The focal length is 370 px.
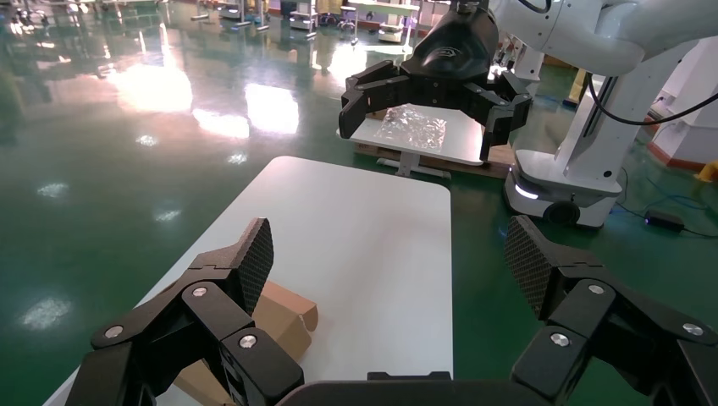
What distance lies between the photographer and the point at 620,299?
0.104 meters

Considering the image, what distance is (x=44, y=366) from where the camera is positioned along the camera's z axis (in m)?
0.579

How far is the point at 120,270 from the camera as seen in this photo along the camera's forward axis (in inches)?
30.27

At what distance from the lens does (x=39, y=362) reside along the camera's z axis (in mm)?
585

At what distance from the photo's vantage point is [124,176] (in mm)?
1091

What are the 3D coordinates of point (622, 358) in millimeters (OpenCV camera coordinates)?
(71, 41, 99)

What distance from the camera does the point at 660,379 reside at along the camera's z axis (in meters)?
0.092

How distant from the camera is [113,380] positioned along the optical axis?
7.8 centimetres

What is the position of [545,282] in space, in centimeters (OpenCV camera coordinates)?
(6.1, 2.5, 12.1)

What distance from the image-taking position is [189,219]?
3.056ft

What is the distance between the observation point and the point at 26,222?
2.885ft
